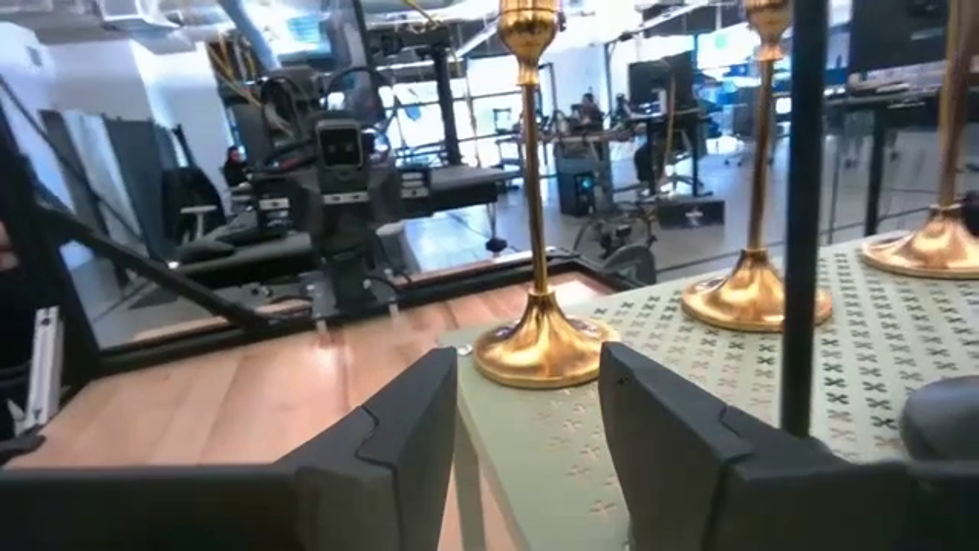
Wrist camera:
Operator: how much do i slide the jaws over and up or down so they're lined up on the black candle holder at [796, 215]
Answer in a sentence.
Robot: Aligning the claw with the black candle holder at [796, 215] in the gripper frame takes 4.7cm to the right and 3.5cm up.
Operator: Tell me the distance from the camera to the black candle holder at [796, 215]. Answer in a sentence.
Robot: The estimated depth of the black candle holder at [796, 215] from the camera is 9.1cm.
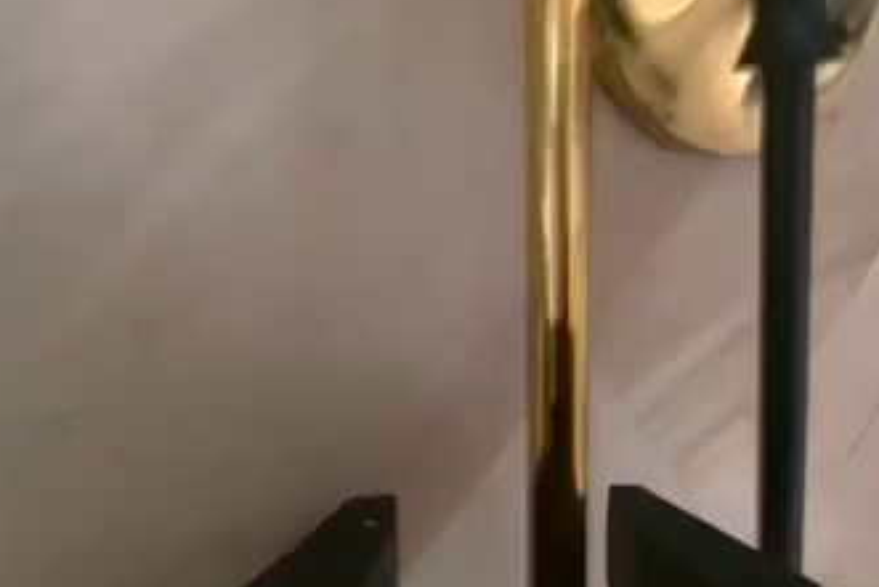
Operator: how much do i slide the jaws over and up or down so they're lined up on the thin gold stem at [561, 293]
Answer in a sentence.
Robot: Aligning the claw with the thin gold stem at [561, 293] in the gripper frame takes 0.5cm to the right and 3.1cm up.
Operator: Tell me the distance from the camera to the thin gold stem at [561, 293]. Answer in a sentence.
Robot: The estimated depth of the thin gold stem at [561, 293] from the camera is 9.9cm.
